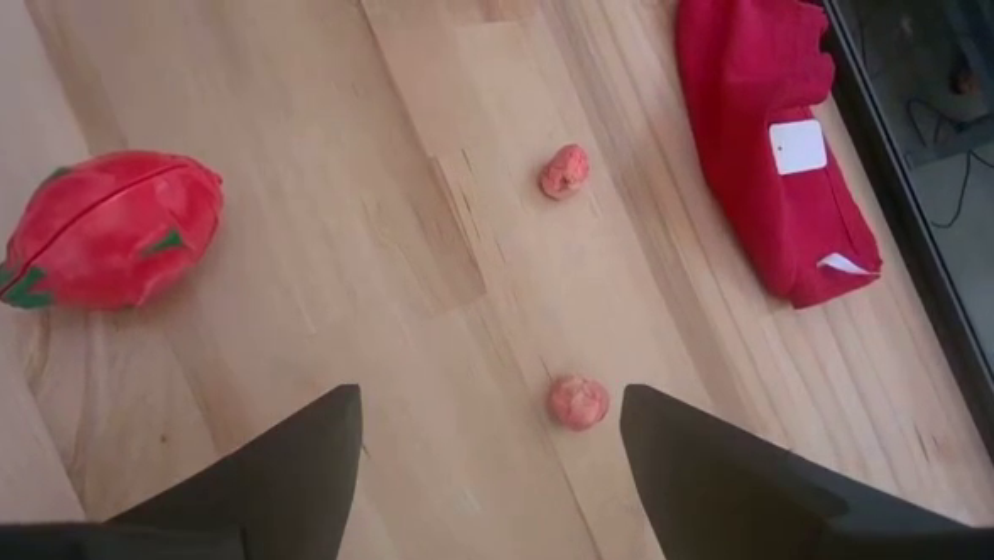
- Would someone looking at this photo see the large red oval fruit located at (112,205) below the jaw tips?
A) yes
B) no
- B) no
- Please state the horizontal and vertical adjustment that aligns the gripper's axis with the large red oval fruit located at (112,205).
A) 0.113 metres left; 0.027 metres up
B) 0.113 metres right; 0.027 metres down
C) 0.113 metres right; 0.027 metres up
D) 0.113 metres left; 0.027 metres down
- A) 0.113 metres left; 0.027 metres up
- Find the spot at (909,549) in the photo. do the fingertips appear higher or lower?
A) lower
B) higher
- B) higher
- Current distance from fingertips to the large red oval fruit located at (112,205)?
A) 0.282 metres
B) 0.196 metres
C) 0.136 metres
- C) 0.136 metres
